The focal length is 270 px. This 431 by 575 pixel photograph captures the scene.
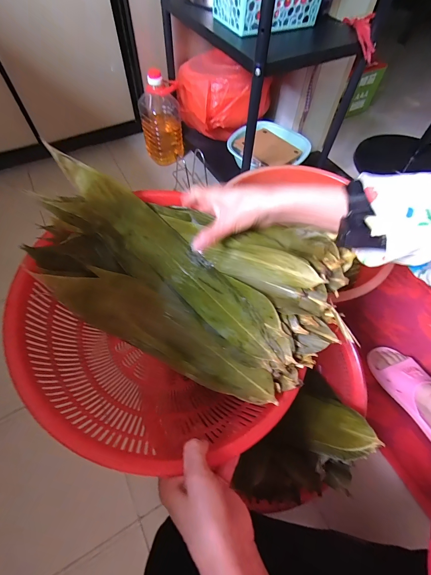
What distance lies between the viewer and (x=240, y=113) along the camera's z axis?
84.5 cm

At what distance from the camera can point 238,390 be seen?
1.099 feet

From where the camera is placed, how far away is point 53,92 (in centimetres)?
98.8

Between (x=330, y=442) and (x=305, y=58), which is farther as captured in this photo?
(x=305, y=58)

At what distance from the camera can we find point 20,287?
1.021 ft

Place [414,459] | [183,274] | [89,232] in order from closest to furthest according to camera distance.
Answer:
1. [89,232]
2. [183,274]
3. [414,459]

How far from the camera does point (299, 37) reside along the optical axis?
0.641m

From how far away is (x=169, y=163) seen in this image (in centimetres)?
101.5

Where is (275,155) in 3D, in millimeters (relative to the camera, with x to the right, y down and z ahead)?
(182, -396, 827)

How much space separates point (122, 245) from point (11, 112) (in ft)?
2.583

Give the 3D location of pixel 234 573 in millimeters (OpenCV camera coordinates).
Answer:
(15, 214, 206)

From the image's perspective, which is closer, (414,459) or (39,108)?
(414,459)

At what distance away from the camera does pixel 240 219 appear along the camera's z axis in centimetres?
34.6

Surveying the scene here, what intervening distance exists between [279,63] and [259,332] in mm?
555

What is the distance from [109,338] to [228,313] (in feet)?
0.633

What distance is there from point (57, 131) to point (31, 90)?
0.147m

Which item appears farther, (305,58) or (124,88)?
(124,88)

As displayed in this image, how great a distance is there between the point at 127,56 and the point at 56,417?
40.57 inches

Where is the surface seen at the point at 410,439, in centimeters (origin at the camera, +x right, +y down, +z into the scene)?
(41.0, 31.8, 57.6)

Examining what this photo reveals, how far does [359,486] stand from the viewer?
544 mm

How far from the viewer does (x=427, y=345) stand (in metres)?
0.677

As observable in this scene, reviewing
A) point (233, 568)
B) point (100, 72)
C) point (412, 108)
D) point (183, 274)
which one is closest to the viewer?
point (233, 568)

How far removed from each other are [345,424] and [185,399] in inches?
9.45
